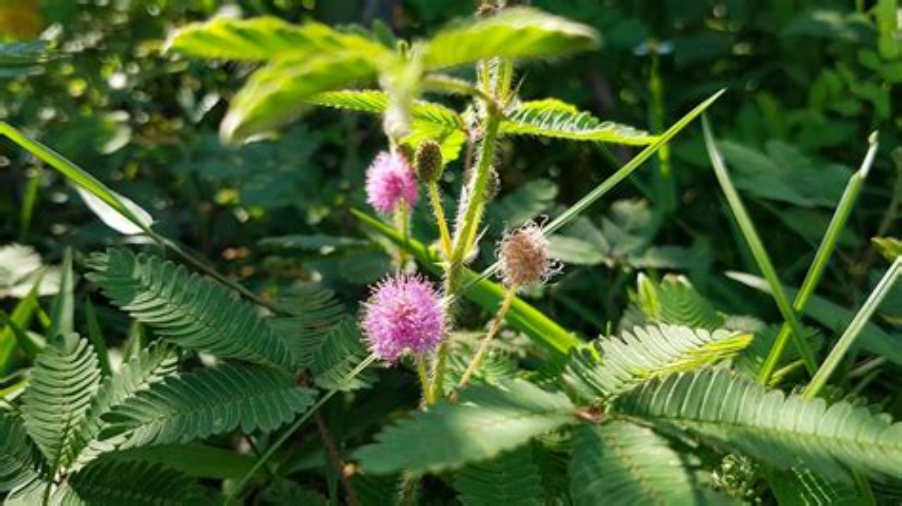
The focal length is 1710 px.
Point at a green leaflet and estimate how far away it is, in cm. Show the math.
Pixel: (265, 40)
Endpoints: (170, 38), (389, 52)
Size in pixels = sqrt((389 - 170)**2 + (52 - 38)**2) = 219 px
Actual size ~ 3.9 cm
Distance = focal length * actual size / size in pixels = 1710 * 3.9 / 219 = 30.5 cm
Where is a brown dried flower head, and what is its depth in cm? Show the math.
Pixel: (526, 257)
Endpoints: (524, 225), (526, 284)
Size in pixels = sqrt((526 - 524)**2 + (284 - 225)**2) = 59 px
Actual size ~ 1.3 cm
Distance = focal length * actual size / size in pixels = 1710 * 1.3 / 59 = 37.7 cm
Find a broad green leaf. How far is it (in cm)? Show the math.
Pixel: (469, 428)
Endpoints: (360, 461), (568, 400)
Size in pixels = sqrt((568 - 360)**2 + (461 - 400)**2) = 217 px
Actual size ~ 4.2 cm
Distance = focal length * actual size / size in pixels = 1710 * 4.2 / 217 = 33.1 cm
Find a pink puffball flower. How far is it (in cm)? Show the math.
Pixel: (404, 318)
Endpoints: (381, 358), (425, 280)
Size in pixels = sqrt((425 - 381)**2 + (358 - 280)**2) = 90 px
Actual size ~ 1.9 cm
Distance = focal length * actual size / size in pixels = 1710 * 1.9 / 90 = 36.1 cm
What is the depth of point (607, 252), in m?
0.526
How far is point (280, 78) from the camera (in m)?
0.294
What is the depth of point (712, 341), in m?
0.376
